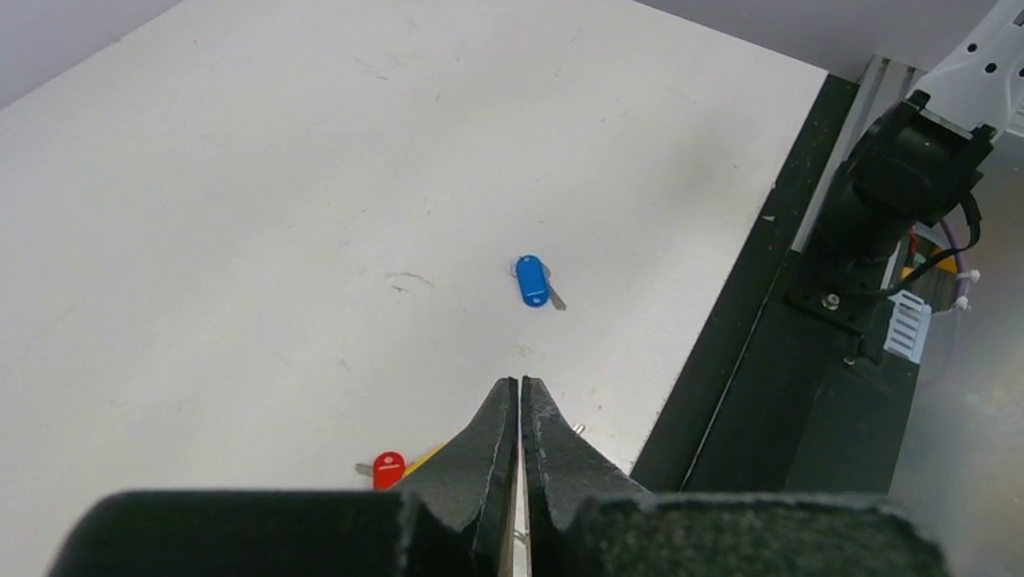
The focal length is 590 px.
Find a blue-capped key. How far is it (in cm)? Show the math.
Location: (528, 266)
Opposite edges: (525, 255), (539, 306)
Size in pixels = sqrt((539 - 525)^2 + (306 - 255)^2) = 53 px
Physical size: about 4.6 cm
Distance = focal length * physical size / size in pixels = 590 * 4.6 / 53 = 51.2 cm
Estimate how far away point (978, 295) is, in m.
0.51
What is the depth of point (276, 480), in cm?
39.9
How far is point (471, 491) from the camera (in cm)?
7.7
